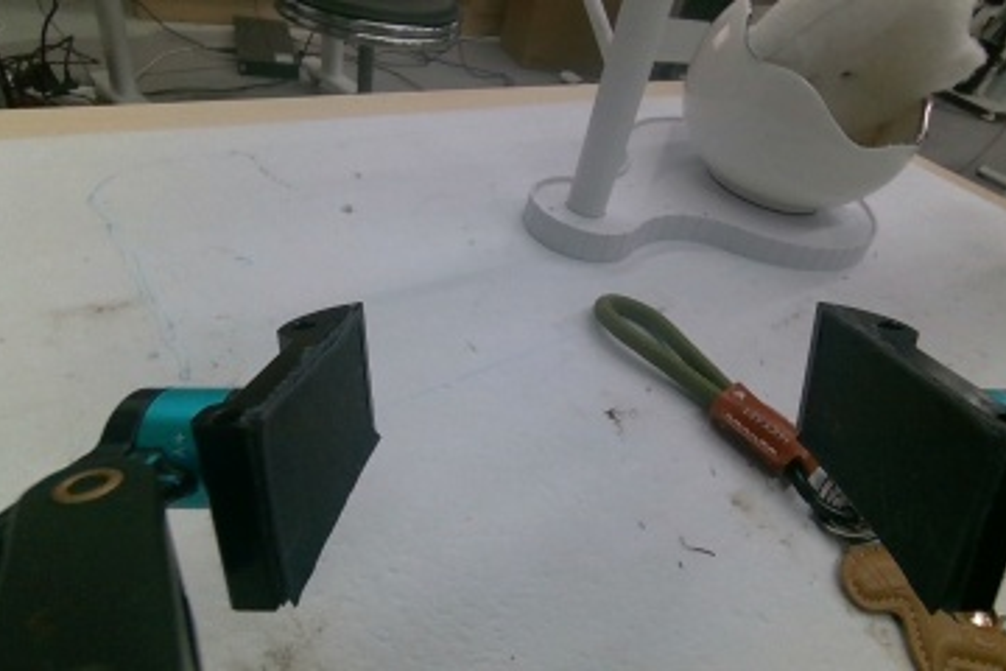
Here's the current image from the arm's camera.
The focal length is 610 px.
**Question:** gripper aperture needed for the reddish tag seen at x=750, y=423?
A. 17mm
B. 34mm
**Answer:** A. 17mm

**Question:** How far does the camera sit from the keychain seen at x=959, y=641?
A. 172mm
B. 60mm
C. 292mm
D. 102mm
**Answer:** A. 172mm

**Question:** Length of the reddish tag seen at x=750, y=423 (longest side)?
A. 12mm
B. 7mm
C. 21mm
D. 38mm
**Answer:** D. 38mm

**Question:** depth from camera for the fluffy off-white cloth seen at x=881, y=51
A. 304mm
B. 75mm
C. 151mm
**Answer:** A. 304mm

